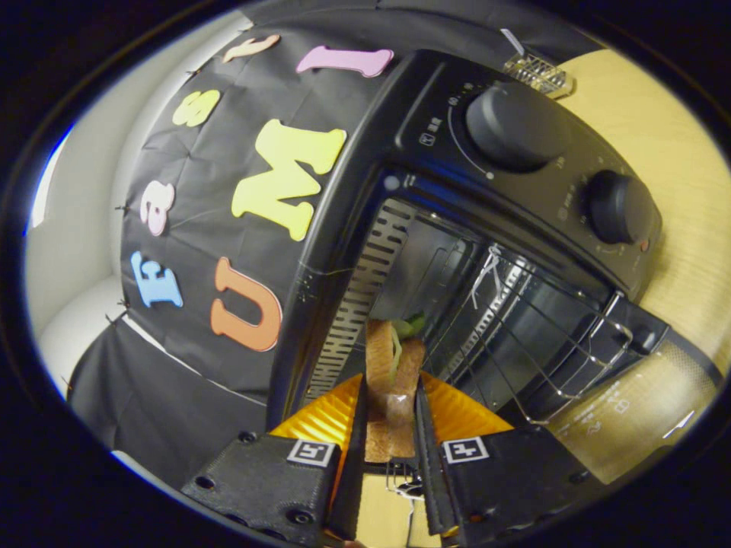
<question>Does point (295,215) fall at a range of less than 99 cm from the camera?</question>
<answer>yes</answer>
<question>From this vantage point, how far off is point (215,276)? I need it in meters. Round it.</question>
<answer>~0.70 m</answer>
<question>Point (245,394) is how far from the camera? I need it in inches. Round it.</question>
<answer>~30 in</answer>
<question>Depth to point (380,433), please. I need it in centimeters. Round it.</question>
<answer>~11 cm</answer>
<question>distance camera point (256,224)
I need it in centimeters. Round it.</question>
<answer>~63 cm</answer>
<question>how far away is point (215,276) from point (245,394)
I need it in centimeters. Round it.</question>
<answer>~51 cm</answer>
